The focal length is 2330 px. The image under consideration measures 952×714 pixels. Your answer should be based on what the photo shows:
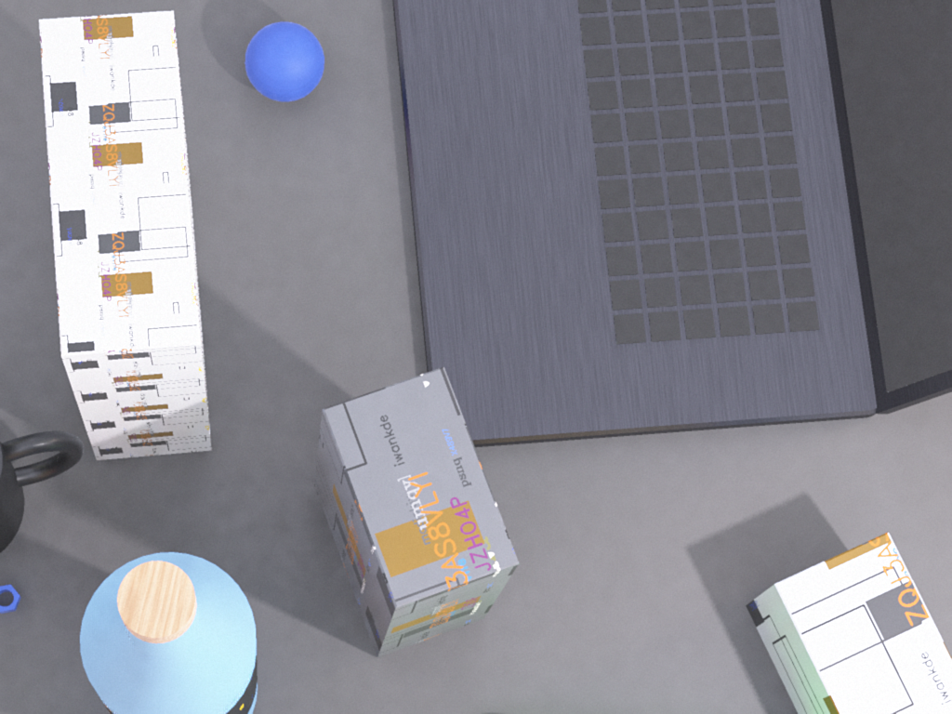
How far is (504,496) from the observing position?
1233 millimetres

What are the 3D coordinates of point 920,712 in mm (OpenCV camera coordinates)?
(219, 175, 1148)

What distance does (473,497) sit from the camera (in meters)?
1.050

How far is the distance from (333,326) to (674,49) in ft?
0.805

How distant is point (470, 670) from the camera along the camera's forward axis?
3.964 feet

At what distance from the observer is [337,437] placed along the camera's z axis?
1.052m

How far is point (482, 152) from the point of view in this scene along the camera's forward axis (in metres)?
1.267

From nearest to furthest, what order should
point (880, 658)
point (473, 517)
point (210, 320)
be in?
1. point (473, 517)
2. point (880, 658)
3. point (210, 320)

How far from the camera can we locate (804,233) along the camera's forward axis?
1.272 metres

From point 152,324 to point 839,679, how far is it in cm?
38.7

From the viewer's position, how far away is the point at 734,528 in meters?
1.239

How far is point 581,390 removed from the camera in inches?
48.75

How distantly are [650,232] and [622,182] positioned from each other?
1.25 inches

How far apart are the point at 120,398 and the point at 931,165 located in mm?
443

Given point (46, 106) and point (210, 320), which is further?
point (210, 320)

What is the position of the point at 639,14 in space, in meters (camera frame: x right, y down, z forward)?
(0.091, -0.190, 1.295)

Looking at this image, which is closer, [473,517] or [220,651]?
[220,651]
